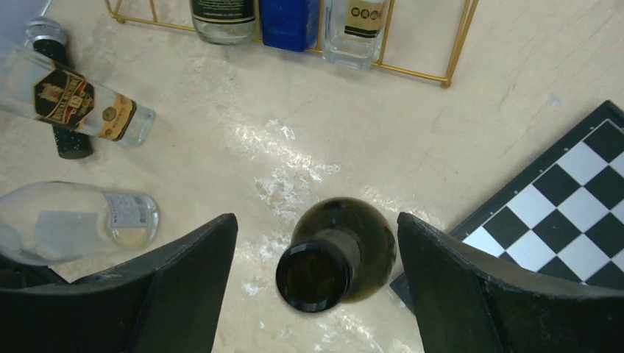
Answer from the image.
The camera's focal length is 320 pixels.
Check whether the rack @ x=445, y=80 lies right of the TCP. yes
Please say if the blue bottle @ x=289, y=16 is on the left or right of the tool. left
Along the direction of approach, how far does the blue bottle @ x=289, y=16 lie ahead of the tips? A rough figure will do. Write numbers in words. thirty-two centimetres
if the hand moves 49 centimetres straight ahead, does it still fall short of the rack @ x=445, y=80 no
